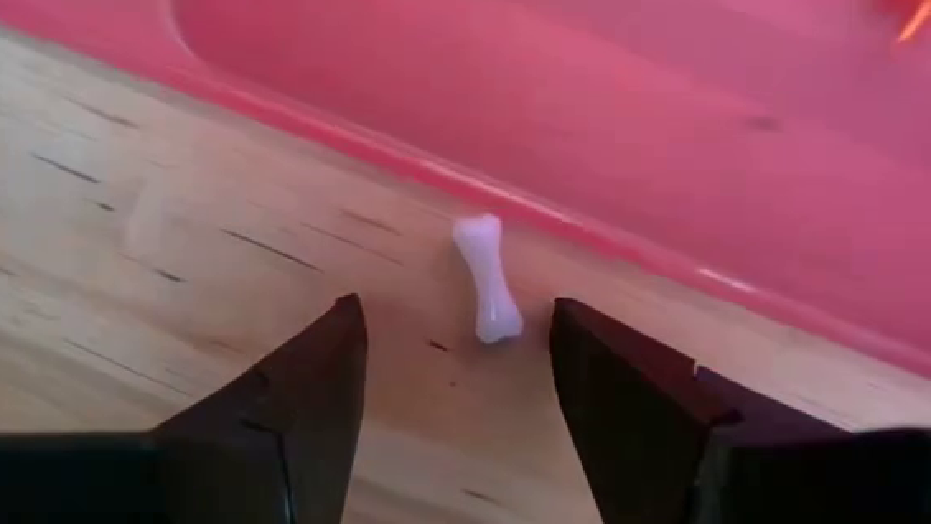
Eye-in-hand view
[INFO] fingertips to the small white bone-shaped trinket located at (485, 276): 0.4 inches
